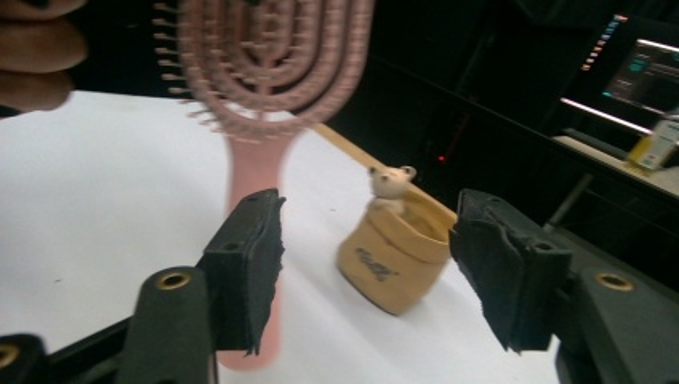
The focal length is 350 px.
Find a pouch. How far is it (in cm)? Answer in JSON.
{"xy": [393, 260], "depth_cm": 25.7}
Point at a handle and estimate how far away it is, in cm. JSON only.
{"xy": [255, 172], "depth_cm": 15.2}
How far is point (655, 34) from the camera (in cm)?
122.7
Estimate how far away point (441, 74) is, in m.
1.736
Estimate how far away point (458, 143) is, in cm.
184.7
